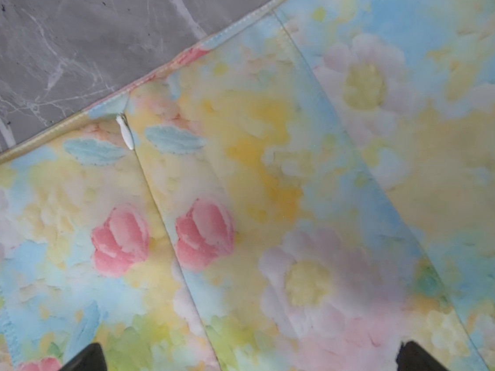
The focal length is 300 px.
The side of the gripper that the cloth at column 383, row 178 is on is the right.
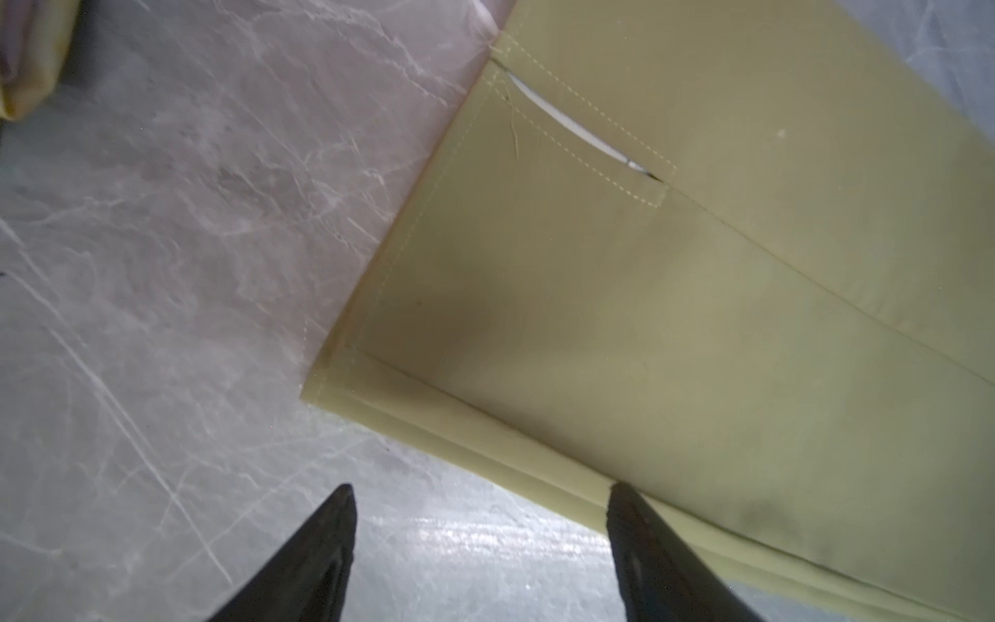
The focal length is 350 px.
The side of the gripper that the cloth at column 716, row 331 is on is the right.
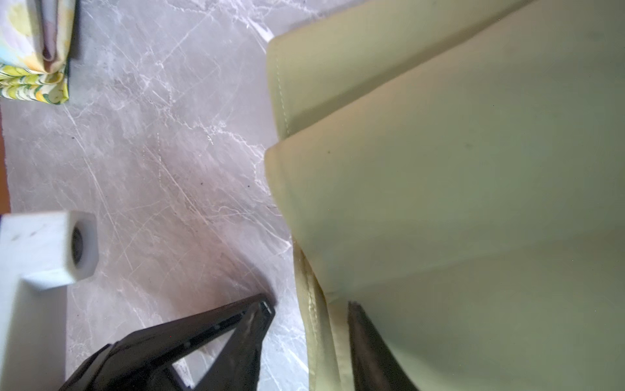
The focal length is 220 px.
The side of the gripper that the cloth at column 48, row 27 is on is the left.
